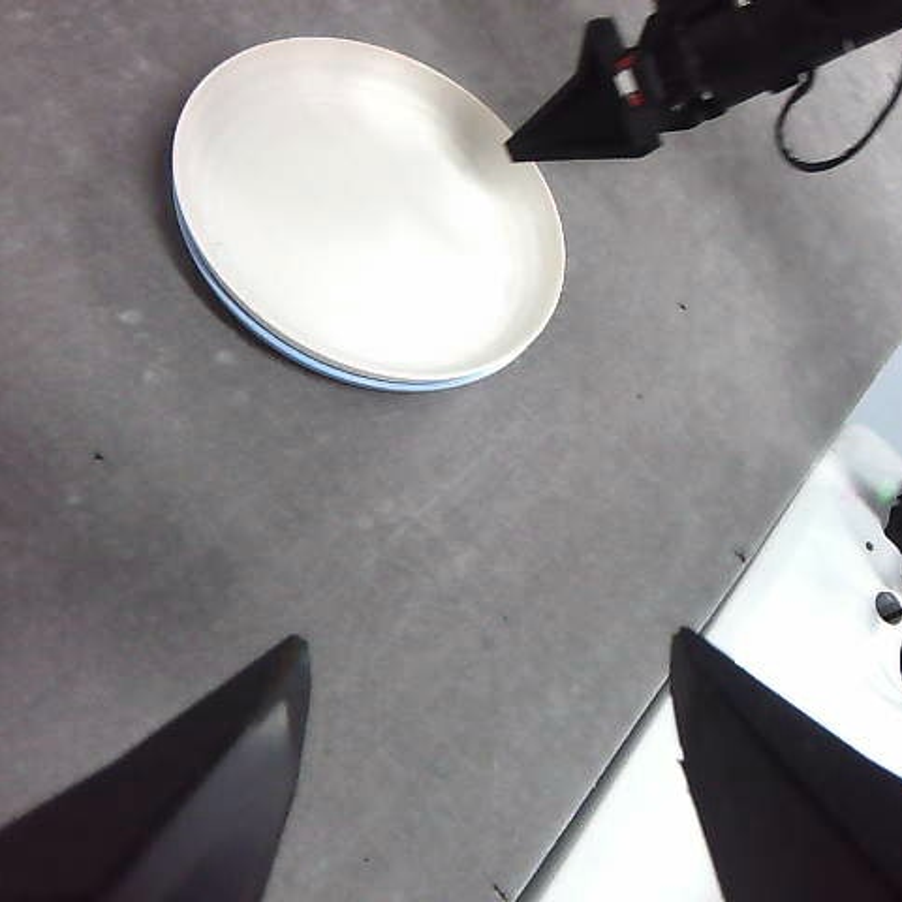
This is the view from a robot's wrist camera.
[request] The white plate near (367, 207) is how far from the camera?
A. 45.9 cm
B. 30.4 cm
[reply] A
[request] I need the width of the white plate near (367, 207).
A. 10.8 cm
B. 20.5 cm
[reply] B
